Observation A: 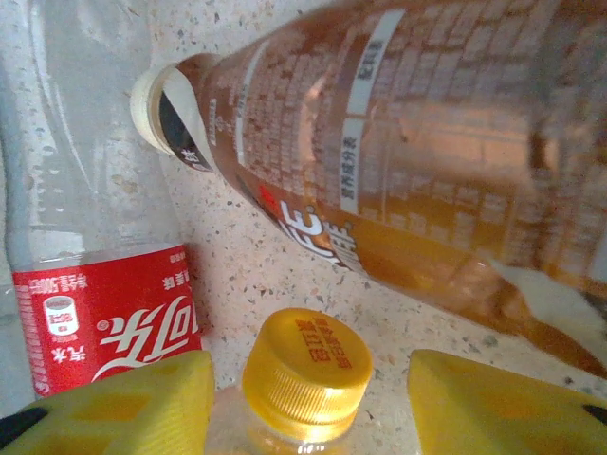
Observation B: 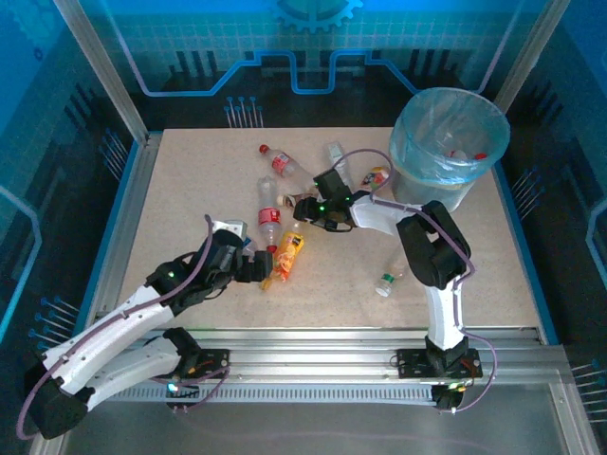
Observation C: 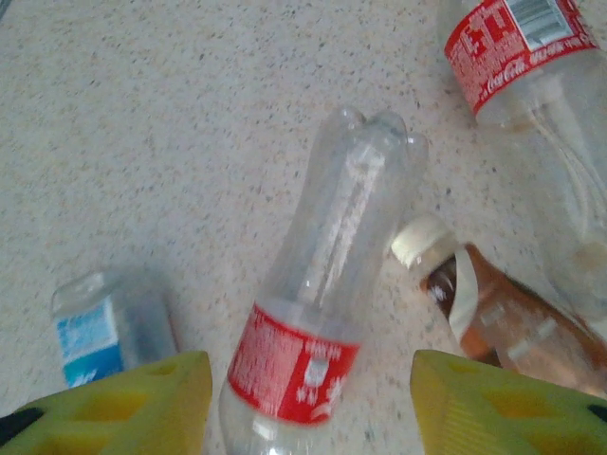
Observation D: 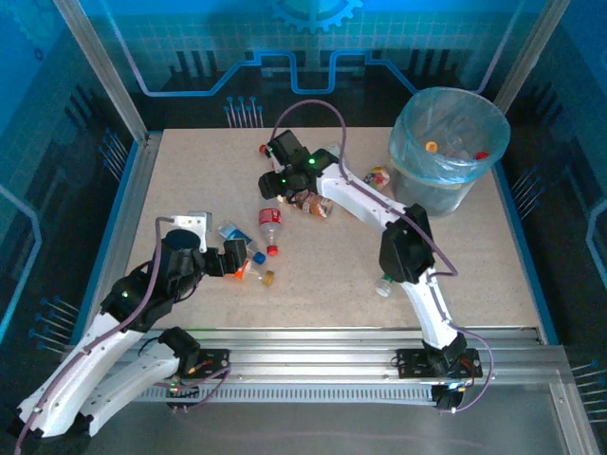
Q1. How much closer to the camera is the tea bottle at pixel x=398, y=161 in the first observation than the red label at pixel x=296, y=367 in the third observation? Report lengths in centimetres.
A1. 12.7 centimetres

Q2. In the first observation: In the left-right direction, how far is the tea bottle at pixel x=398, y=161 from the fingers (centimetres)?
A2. 1.2 centimetres to the right

